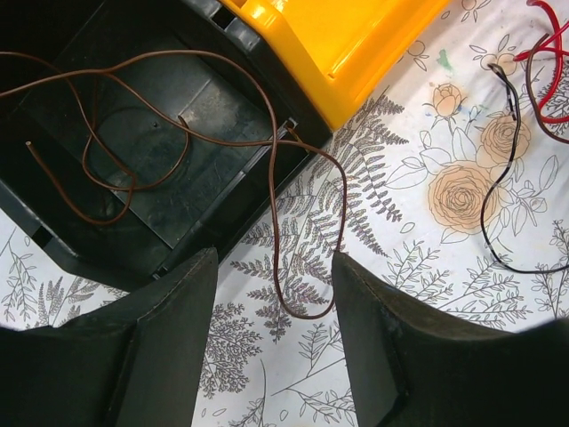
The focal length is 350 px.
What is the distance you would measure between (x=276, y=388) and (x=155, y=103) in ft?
0.61

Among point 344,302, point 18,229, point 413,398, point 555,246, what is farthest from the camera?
point 18,229

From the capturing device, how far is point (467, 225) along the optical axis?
0.650 feet

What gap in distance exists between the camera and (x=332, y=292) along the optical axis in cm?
20.5

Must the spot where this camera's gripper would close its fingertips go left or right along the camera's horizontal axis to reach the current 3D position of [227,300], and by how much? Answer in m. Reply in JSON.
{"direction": "left", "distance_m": 0.029}

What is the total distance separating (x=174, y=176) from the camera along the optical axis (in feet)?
0.69

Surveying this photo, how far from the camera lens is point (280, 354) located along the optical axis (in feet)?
0.68

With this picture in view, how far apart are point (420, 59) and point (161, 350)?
205 mm

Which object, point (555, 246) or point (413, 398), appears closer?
point (413, 398)

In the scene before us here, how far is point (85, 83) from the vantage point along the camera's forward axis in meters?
0.22

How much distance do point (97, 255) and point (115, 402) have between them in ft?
0.32

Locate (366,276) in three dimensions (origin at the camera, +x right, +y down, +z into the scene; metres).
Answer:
(0.028, 0.019, 0.111)

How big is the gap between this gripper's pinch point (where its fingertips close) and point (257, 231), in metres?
0.06

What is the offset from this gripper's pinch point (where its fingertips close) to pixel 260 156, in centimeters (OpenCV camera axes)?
(-0.6, -4.6, 1.5)

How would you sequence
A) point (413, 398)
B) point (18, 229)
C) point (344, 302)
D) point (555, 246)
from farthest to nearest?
1. point (18, 229)
2. point (555, 246)
3. point (344, 302)
4. point (413, 398)

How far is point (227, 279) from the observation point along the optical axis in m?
0.21

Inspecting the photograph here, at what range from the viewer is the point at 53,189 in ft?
0.55

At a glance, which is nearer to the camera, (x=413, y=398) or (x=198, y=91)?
(x=413, y=398)

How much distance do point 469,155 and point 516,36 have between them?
7.3 cm

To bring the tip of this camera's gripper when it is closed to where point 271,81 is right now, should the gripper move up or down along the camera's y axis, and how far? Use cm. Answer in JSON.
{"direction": "up", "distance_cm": 7.3}

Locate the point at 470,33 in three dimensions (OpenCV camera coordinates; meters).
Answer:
(0.112, -0.106, 0.199)

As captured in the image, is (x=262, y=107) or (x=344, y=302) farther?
(x=262, y=107)

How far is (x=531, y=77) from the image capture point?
0.644 feet

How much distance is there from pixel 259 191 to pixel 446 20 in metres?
0.15

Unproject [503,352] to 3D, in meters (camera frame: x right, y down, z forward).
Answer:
(0.028, 0.017, 0.043)

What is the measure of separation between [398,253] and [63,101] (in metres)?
0.23

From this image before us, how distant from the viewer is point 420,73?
0.662 feet
